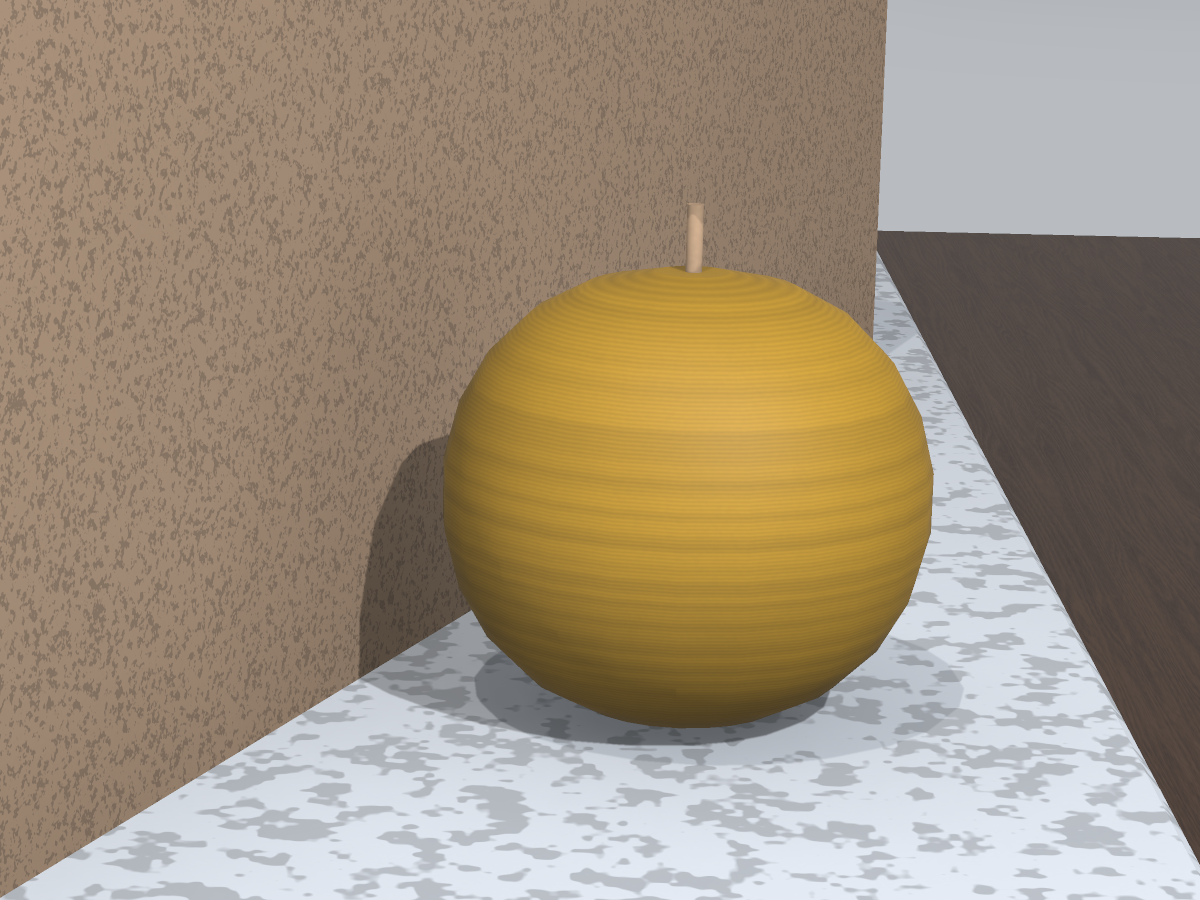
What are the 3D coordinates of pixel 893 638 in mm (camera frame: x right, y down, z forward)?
(49, 32, 530)

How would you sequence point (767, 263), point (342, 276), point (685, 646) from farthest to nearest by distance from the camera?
1. point (767, 263)
2. point (342, 276)
3. point (685, 646)

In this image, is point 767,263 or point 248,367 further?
point 767,263

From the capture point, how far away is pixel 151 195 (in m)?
0.421

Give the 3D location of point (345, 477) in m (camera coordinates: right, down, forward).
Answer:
(-0.039, 0.004, 0.488)

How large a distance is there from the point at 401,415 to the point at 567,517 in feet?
0.214

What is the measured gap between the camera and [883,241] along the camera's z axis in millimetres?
5142

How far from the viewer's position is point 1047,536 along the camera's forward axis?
324.9 cm

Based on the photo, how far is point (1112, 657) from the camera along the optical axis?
9.261 ft

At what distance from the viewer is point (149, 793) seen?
0.438m

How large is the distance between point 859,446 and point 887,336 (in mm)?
349

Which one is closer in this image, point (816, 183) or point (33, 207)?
point (33, 207)

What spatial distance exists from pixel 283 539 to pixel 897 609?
0.092 m

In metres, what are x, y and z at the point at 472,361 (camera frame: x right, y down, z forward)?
(-0.021, -0.015, 0.530)

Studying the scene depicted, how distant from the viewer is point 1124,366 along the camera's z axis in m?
4.152

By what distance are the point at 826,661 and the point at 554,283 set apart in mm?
125

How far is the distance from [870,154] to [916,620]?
223mm

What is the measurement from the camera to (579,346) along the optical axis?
0.455 metres

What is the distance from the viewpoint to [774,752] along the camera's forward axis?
46.8cm

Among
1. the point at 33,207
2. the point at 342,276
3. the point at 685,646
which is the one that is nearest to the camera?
the point at 33,207

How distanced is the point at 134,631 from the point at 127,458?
2.5cm

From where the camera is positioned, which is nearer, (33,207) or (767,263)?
(33,207)

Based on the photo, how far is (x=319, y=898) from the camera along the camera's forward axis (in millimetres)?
406
